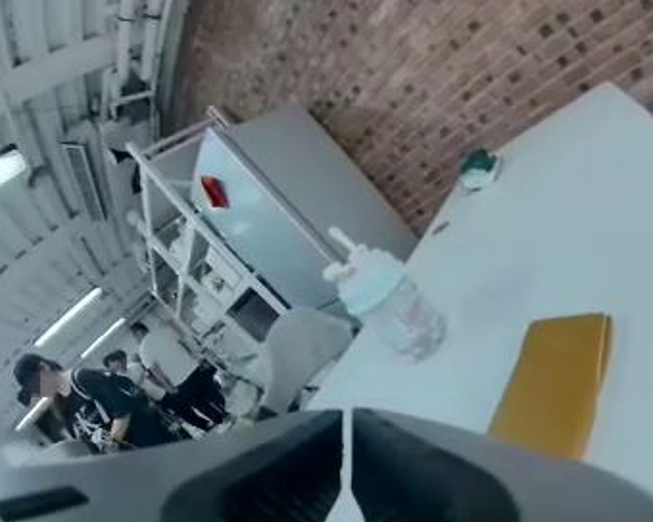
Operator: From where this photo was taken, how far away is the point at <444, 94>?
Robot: Approx. 105.6cm.
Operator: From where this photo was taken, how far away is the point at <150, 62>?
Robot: Approx. 153.6cm.
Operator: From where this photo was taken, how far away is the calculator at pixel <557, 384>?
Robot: Approx. 17.0cm.
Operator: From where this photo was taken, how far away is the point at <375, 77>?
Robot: Approx. 116.9cm.
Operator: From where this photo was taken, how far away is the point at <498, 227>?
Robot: Approx. 50.1cm.
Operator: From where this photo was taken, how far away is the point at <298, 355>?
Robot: Approx. 122.7cm.
